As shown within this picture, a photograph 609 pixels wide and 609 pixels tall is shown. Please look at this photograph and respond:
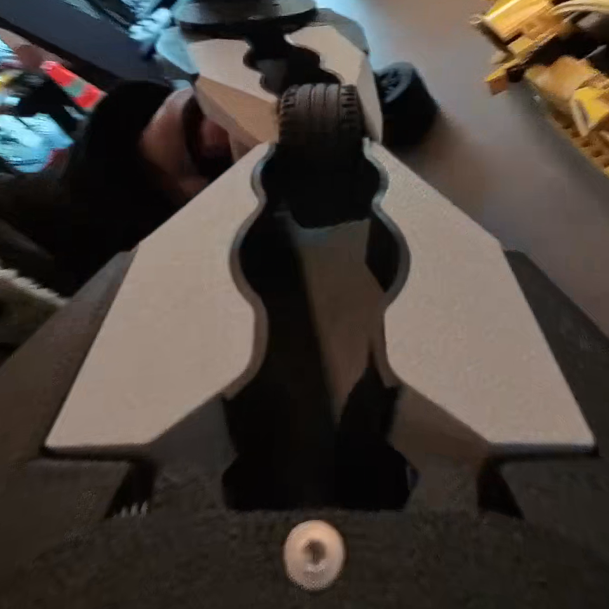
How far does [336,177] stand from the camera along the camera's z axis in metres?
0.135

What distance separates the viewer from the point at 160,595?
54 millimetres

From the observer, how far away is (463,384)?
7.3 centimetres

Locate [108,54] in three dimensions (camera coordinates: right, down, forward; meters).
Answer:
(-0.463, -0.593, 1.124)

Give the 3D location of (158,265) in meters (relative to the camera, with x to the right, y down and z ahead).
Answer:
(-0.026, -0.008, 0.092)

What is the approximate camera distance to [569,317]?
81 mm

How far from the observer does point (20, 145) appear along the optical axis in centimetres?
416.8

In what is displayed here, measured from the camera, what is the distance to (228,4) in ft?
0.801

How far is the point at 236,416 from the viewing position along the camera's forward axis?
75 mm

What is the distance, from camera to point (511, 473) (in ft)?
0.212

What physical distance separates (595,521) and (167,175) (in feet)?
0.927

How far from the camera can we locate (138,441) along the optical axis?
0.069m

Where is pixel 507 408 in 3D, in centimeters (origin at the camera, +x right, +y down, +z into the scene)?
(2.7, 1.3, 7.0)
